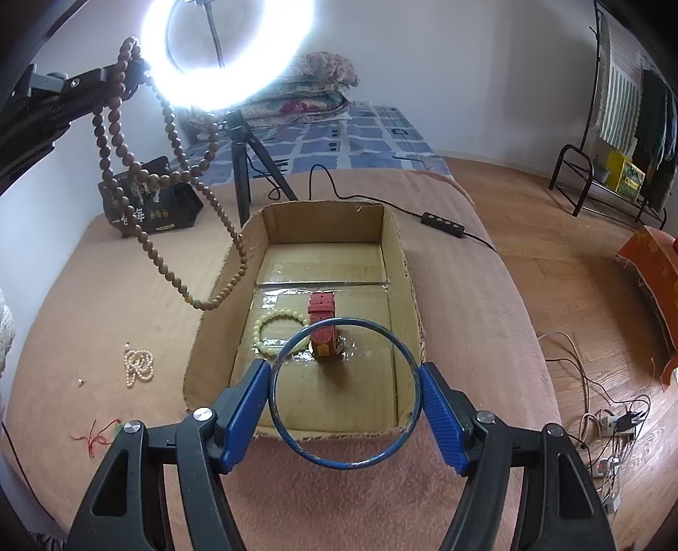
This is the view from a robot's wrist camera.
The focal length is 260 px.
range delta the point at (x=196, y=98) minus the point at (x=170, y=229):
-18 centimetres
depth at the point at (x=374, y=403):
21 centimetres
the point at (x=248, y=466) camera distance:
18 centimetres
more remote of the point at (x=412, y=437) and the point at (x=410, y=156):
the point at (x=410, y=156)
